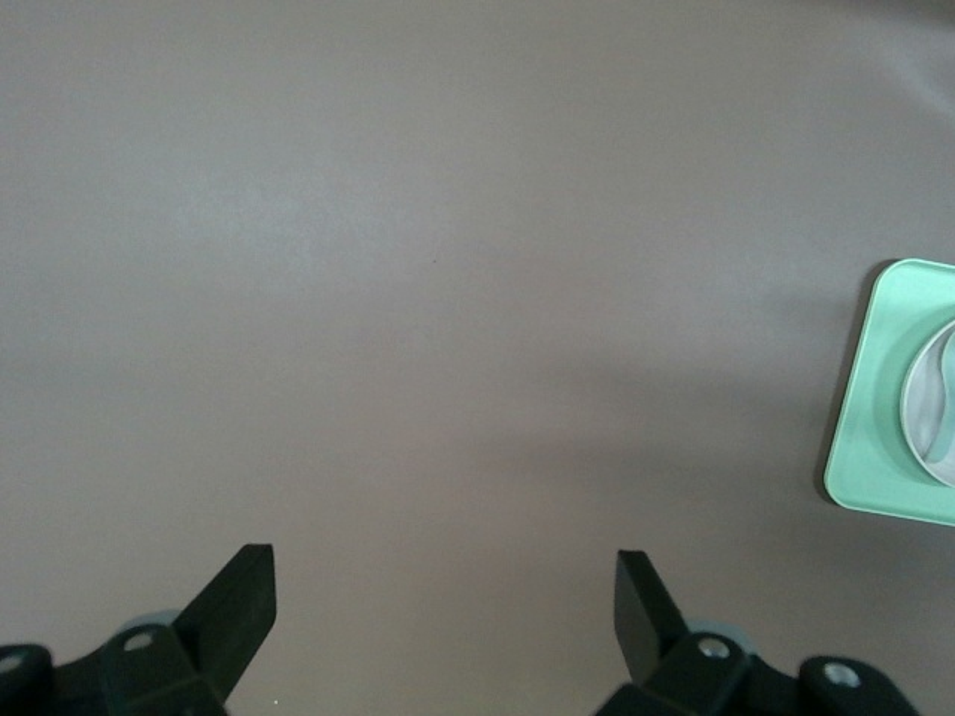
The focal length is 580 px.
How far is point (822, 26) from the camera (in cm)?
56.1
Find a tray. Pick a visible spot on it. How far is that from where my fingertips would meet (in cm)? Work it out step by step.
Where the fingertips would meet: at (445, 582), depth ≈ 16.4 cm
Tray: at (873, 473), depth ≈ 60.9 cm
Forward = object depth − fingertip depth = 60.9 − 16.4 = 44.5 cm
Right of the fingertips ≈ 42.6 cm
Down from the fingertips ≈ 5.4 cm
Distance = √(forward² + right² + down²) = √(44.5² + 42.6² + 5.4²) = 61.8 cm
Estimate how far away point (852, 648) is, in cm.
63.5
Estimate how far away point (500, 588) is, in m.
0.619
